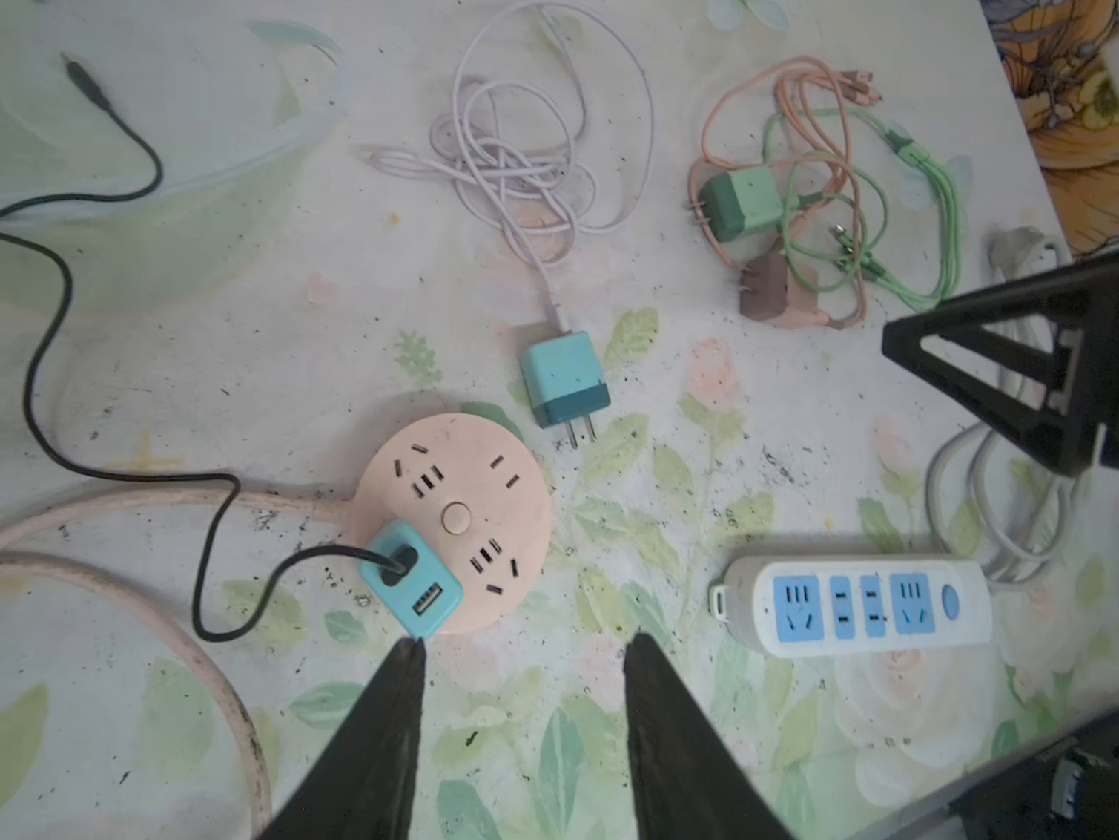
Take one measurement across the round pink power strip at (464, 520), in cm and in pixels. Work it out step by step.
Actual size ≈ 10.0 cm
Opposite edges: (388, 441), (530, 588)
Size in pixels = √((530 - 388)² + (588 - 441)²) = 204 px
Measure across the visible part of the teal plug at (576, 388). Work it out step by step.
Actual size ≈ 4.5 cm
Opposite edges: (530, 403), (604, 380)
Size in pixels = √((604 - 530)² + (403 - 380)²) = 77 px
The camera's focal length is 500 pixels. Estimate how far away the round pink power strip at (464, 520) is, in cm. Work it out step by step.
Depth = focal length · actual size / size in pixels = 500 · 10.0 / 204 = 24.5 cm
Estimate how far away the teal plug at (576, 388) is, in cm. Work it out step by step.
Depth = focal length · actual size / size in pixels = 500 · 4.5 / 77 = 29.2 cm
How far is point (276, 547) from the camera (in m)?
0.251
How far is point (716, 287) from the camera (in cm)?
36.4
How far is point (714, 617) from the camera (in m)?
0.310
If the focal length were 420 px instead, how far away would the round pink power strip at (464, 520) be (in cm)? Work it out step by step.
Depth = focal length · actual size / size in pixels = 420 · 10.0 / 204 = 20.6 cm
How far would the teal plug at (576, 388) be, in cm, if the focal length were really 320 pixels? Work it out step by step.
Depth = focal length · actual size / size in pixels = 320 · 4.5 / 77 = 18.7 cm
